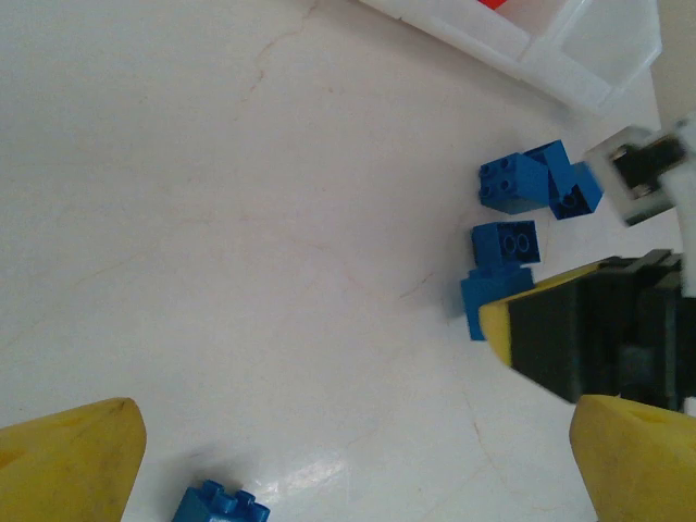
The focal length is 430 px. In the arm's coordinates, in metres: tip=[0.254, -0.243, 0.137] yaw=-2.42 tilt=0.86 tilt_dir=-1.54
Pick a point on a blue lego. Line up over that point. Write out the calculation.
Blue lego: pixel (501, 244)
Where the gripper would land: (196, 379)
Offset right in the image ≈ 0.194 m
Offset up in the image ≈ 0.080 m
Image right, in the arm's axes = (cos(yaw), sin(yaw)) = (cos(-2.42), sin(-2.42)) = (-0.751, -0.661)
Image up, in the arm's axes = (-sin(yaw), cos(yaw)) = (0.661, -0.751)
Move = offset right × image right + offset up × image up = 0.194 × (-0.751, -0.661) + 0.080 × (0.661, -0.751) = (-0.093, -0.188) m
Target = tip + move = (0.254, -0.243) + (-0.093, -0.188) = (0.161, -0.431) m
Distance to move = √((-0.093)² + (-0.188)²) = 0.210 m
Lined up before moving (within 0.02 m)? 0.210 ≥ 0.02, so no
